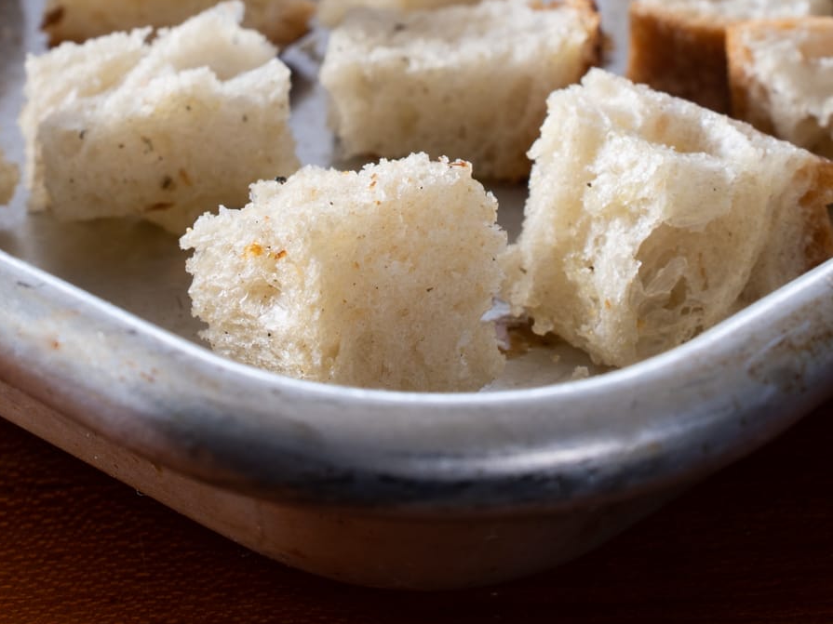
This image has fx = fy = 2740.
Checking: how far is the cubed bread piece near (356, 278) from my camera right now?
(1) 22.8 centimeters (2) 200.0 centimeters (3) 97.0 centimeters (4) 47.1 centimeters
=> (1) 22.8 centimeters
